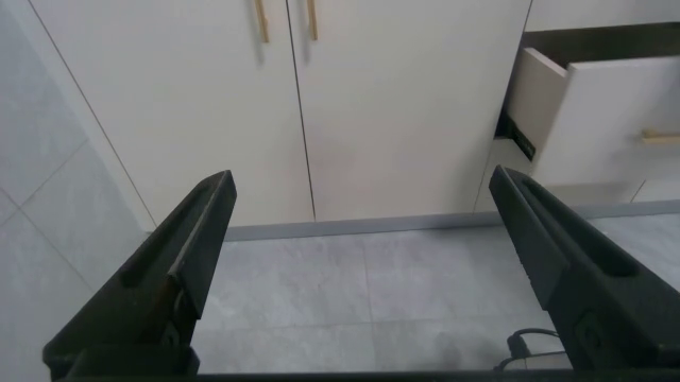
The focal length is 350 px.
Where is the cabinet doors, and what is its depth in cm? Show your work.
Pixel: (308, 106)
Edges: (302, 110), (499, 110)
Span in the image = 499 - 302 = 197 px
Actual span ≈ 40.7 cm
Depth = focal length * actual span / span in the image = 350 * 40.7 / 197 = 72.3 cm
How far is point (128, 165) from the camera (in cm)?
73.3
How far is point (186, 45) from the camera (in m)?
0.584
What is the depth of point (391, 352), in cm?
74.8
